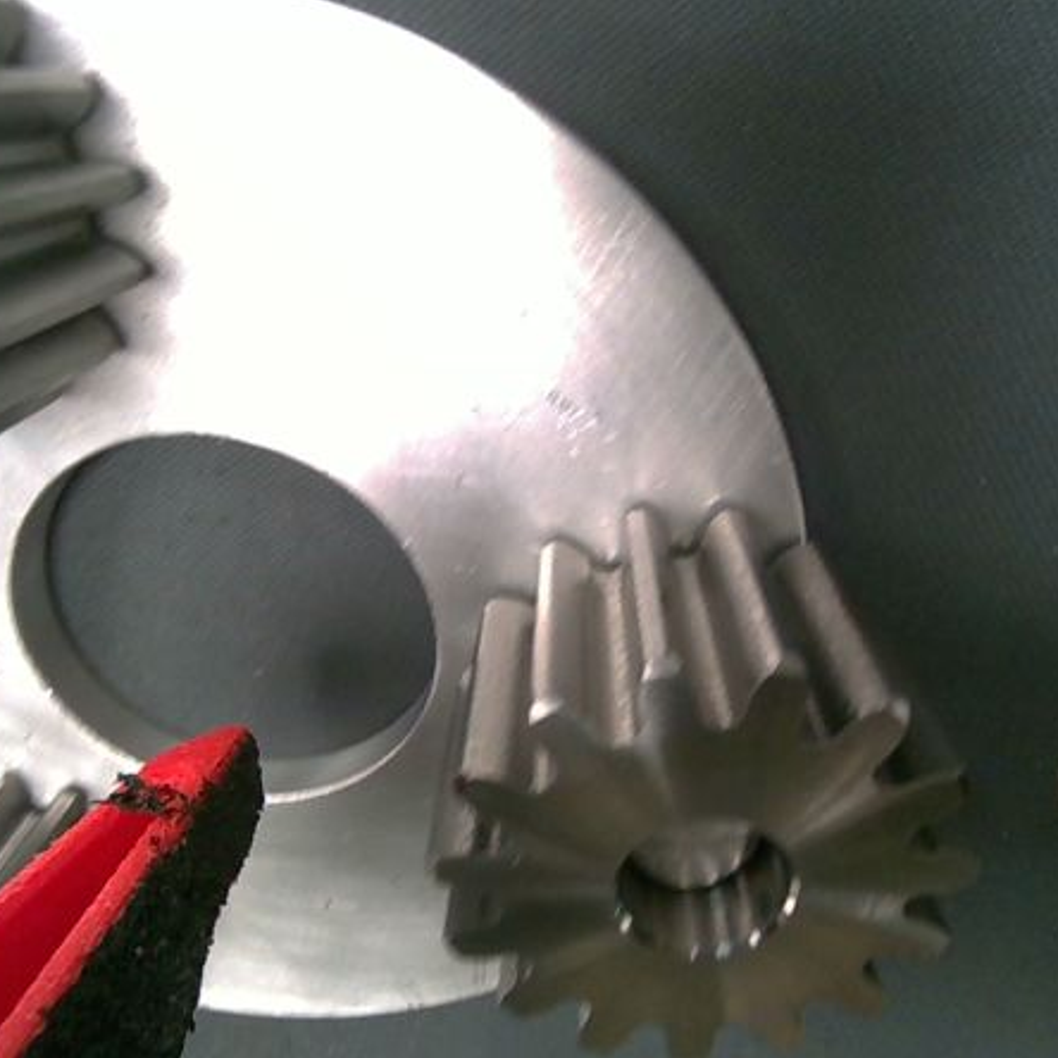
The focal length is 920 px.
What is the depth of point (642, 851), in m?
0.089
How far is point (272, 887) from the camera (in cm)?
12.7
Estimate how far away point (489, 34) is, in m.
0.088
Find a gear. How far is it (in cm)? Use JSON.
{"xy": [689, 849], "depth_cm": 8.8}
